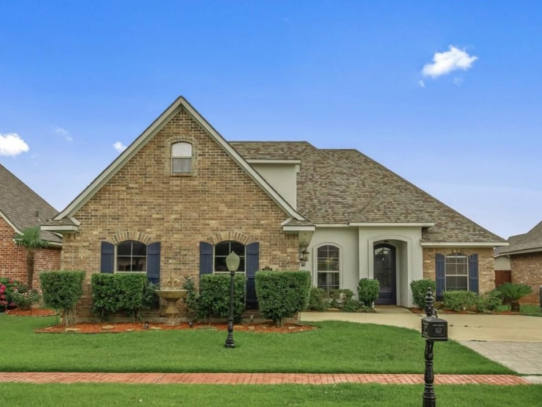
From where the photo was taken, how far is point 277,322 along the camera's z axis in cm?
1374

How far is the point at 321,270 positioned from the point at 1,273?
40.7 feet

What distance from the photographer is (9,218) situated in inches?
798

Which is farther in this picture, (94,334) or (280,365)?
(94,334)

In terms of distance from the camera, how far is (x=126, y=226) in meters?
14.6

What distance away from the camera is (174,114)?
14897mm

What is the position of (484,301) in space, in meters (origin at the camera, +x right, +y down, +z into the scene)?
(7.79, 3.58, 19.11)

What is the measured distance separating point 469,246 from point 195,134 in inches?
450

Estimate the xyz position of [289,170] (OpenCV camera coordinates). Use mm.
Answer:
(666, -1182, 18398)

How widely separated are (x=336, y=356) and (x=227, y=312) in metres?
4.55

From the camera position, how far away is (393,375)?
8.44 m

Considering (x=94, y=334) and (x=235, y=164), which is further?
(x=235, y=164)

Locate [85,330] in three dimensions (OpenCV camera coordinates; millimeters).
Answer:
(-4604, 3151, 12864)

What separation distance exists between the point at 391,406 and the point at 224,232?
8863 millimetres

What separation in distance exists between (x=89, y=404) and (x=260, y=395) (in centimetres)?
214

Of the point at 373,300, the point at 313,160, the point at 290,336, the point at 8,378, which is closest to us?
the point at 8,378

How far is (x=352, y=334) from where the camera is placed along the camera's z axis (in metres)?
12.3

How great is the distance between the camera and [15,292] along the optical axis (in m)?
19.4

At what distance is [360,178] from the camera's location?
23100mm

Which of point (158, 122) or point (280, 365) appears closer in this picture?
point (280, 365)

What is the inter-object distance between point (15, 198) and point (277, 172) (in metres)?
13.0

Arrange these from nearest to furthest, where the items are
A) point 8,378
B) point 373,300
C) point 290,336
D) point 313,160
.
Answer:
1. point 8,378
2. point 290,336
3. point 373,300
4. point 313,160

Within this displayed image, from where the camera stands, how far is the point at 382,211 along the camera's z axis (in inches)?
797
